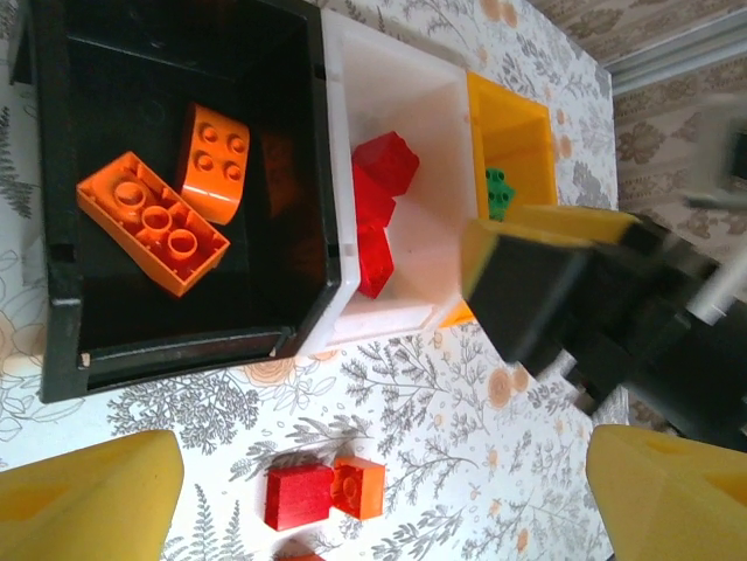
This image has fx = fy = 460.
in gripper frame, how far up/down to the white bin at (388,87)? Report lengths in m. The gripper should go 0.056 metres up.
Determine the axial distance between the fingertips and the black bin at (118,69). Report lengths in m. Something like 0.186 metres.
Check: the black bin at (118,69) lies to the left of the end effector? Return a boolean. true
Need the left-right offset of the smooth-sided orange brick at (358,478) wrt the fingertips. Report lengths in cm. About 1.4 centimetres to the left, I think.
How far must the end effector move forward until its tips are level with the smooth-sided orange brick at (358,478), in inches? Roughly 5.3 inches.
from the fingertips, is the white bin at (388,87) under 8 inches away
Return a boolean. false
